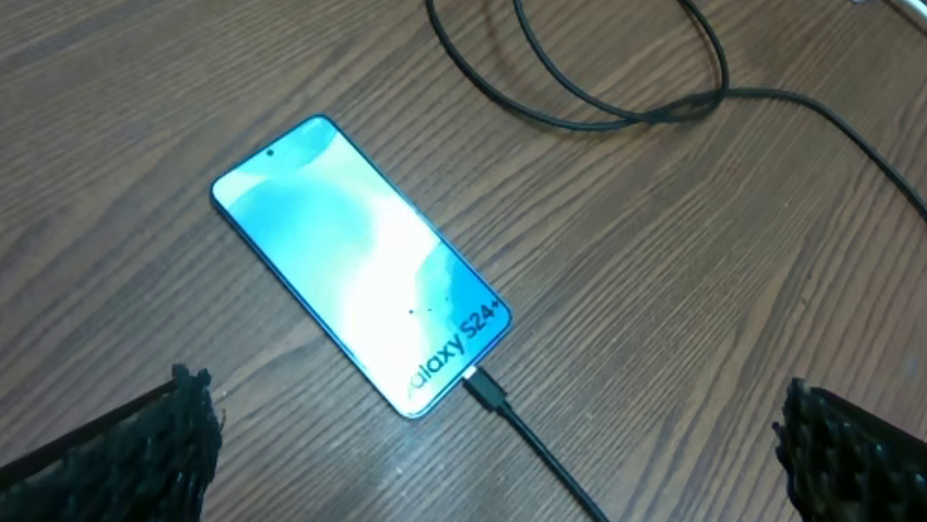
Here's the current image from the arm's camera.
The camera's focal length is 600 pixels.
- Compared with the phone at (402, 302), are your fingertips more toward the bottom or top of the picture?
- bottom
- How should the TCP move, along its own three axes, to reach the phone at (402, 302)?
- left 5.1 centimetres, down 10.7 centimetres and forward 17.8 centimetres
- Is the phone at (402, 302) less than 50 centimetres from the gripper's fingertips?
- yes
